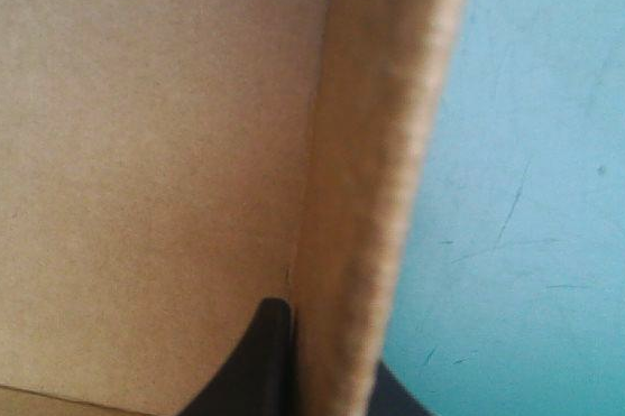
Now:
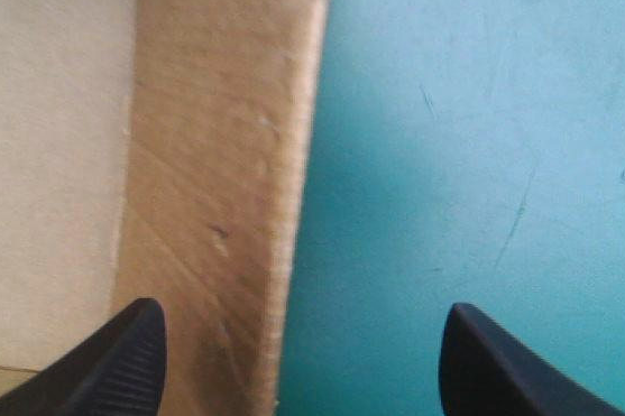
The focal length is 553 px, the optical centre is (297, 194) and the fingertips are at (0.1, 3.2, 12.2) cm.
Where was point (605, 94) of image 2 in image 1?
[584, 103]
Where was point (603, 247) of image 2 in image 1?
[583, 229]
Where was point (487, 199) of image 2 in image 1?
[491, 184]
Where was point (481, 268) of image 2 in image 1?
[485, 243]
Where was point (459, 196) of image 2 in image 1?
[468, 181]
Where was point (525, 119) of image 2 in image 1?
[522, 121]
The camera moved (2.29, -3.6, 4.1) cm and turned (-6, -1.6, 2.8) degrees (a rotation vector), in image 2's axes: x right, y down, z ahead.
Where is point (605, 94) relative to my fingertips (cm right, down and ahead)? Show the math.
In image 1: (584, 103)
Lens distortion: small
Corrected for the turn = (584, 103) rotated by (6, 1.6, -2.8) degrees = (605, 25)
Parallax in y = 25 - 94 = -69 px
Pixels from centre = 25 - 194 = -169 px
Depth = (focal length × move down - pixels from centre × move ahead) / parallax = (553 × (-3.6) - (-169) × 4.1) / (-69) = (-1990.8 - (-692.9)) / (-69) = -1297.9 / (-69) = 18.8 cm
Right of the camera = (x - centre x) × depth / focal length = (605 - 297) × 18.8 / 553 = 10.5 cm
Down from the camera = (y - centre y) × depth / focal length = (94 - 194) × 18.8 / 553 = -3.4 cm
From the fingertips = (right, down, depth) - fingertips = (10.5, -3.4, 18.8) - (0.1, 3.2, 12.2) = (10.4, -6.6, 6.6) cm
If I closed now, would that point be between the fingertips? no
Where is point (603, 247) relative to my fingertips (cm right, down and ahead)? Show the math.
In image 1: (583, 229)
Lens distortion: small
Corrected for the turn = (583, 229) rotated by (6, 1.6, -2.8) degrees = (603, 157)
Parallax in y = 157 - 247 = -90 px
Pixels from centre = 157 - 194 = -37 px
Depth = (focal length × move down - pixels from centre × move ahead) / parallax = (553 × (-3.6) - (-37) × 4.1) / (-90) = (-1990.8 - (-151.7)) / (-90) = -1839.1 / (-90) = 20.4 cm
Right of the camera = (x - centre x) × depth / focal length = (603 - 297) × 20.4 / 553 = 11.3 cm
Down from the camera = (y - centre y) × depth / focal length = (247 - 194) × 20.4 / 553 = 2.0 cm
From the fingertips = (right, down, depth) - fingertips = (11.3, 2.0, 20.4) - (0.1, 3.2, 12.2) = (11.2, -1.2, 8.2) cm
If I closed now, would that point be between the fingertips? no
